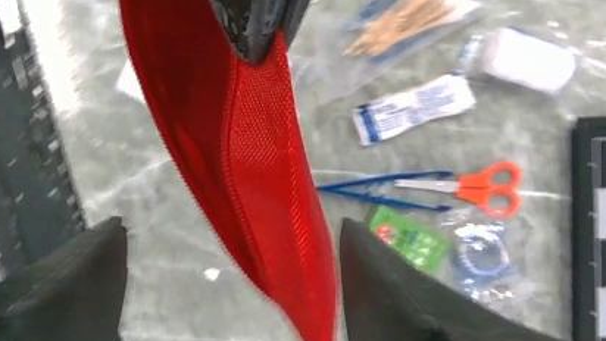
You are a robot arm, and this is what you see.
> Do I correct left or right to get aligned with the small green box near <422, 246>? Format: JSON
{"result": "right"}
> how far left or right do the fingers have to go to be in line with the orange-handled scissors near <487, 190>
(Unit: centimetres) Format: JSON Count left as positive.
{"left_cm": -17.3}
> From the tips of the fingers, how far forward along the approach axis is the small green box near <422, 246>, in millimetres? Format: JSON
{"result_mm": 130}
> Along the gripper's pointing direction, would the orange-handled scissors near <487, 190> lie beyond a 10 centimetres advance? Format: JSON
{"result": true}
